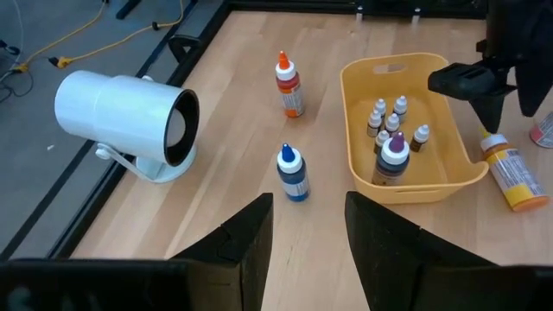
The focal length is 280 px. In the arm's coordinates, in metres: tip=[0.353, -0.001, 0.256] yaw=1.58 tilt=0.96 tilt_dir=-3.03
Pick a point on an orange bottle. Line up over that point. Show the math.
Orange bottle: at (524, 194)
Going straight down, the gripper lands at: (319, 302)
Offset right in the picture ≈ 0.241 m
Offset up in the picture ≈ 0.100 m
Picture right, in the arm's axes = (cos(yaw), sin(yaw)) = (cos(1.58), sin(1.58)) = (-0.009, 1.000)
Picture up, in the arm's axes = (-sin(yaw), cos(yaw)) = (-1.000, -0.009)
Move = offset right · picture right + offset up · picture up = 0.241 · (-0.009, 1.000) + 0.100 · (-1.000, -0.009) = (-0.102, 0.240) m
New position = tip + move = (0.353, -0.001) + (-0.102, 0.240) = (0.251, 0.239) m
Distance to move = √((-0.102)² + 0.240²) = 0.261 m
Lined up before moving (within 0.02 m)? 0.261 ≥ 0.02, so no
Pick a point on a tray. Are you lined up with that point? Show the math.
Tray: at (389, 77)
Going straight down, the gripper lands at: (319, 302)
Offset right in the picture ≈ 0.125 m
Offset up in the picture ≈ 0.282 m
Picture right, in the arm's axes = (cos(yaw), sin(yaw)) = (cos(1.58), sin(1.58)) = (-0.009, 1.000)
Picture up, in the arm's axes = (-sin(yaw), cos(yaw)) = (-1.000, -0.009)
Move = offset right · picture right + offset up · picture up = 0.125 · (-0.009, 1.000) + 0.282 · (-1.000, -0.009) = (-0.283, 0.122) m
New position = tip + move = (0.353, -0.001) + (-0.283, 0.122) = (0.070, 0.121) m
Distance to move = √((-0.283)² + 0.122²) = 0.308 m
Lined up (within 0.02 m)? 0.308 ≥ 0.02, so no
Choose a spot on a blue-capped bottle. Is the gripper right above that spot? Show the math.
Blue-capped bottle: at (290, 162)
Going straight down, the gripper lands at: (319, 302)
Offset right in the picture ≈ -0.020 m
Offset up in the picture ≈ 0.129 m
Picture right, in the arm's axes = (cos(yaw), sin(yaw)) = (cos(1.58), sin(1.58)) = (-0.009, 1.000)
Picture up, in the arm's axes = (-sin(yaw), cos(yaw)) = (-1.000, -0.009)
Move = offset right · picture right + offset up · picture up = -0.020 · (-0.009, 1.000) + 0.129 · (-1.000, -0.009) = (-0.129, -0.021) m
New position = tip + move = (0.353, -0.001) + (-0.129, -0.021) = (0.224, -0.022) m
Distance to move = √((-0.129)² + (-0.021)²) = 0.131 m
Lined up (within 0.02 m)? 0.131 ≥ 0.02, so no
